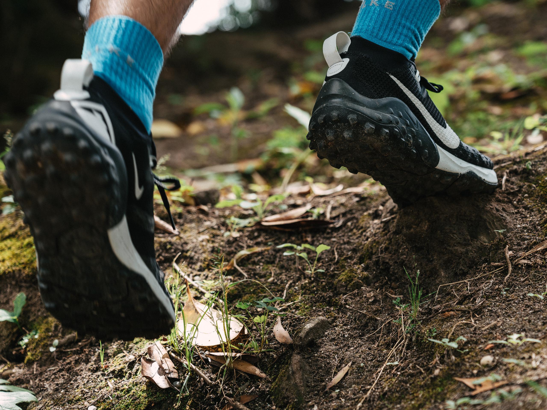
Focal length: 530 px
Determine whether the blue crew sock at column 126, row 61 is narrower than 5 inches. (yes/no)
yes
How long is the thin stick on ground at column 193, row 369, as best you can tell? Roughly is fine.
5 inches
